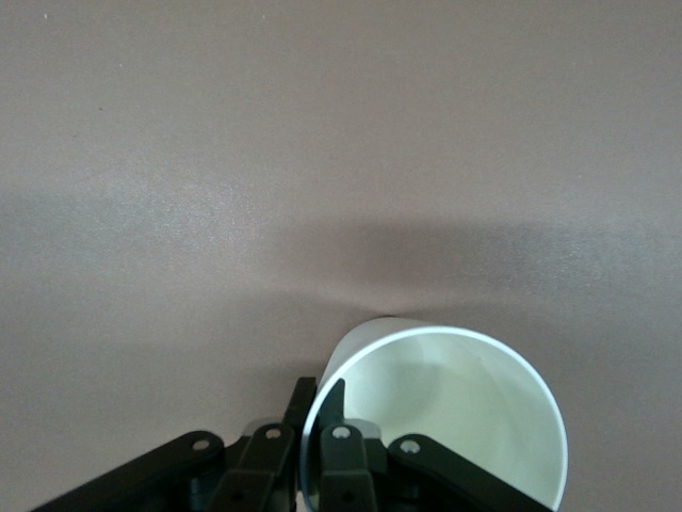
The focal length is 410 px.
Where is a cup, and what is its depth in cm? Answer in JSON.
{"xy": [451, 384], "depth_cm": 19.2}
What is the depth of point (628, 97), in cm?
19.6
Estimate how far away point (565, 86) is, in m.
0.195
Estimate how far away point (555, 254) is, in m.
0.199
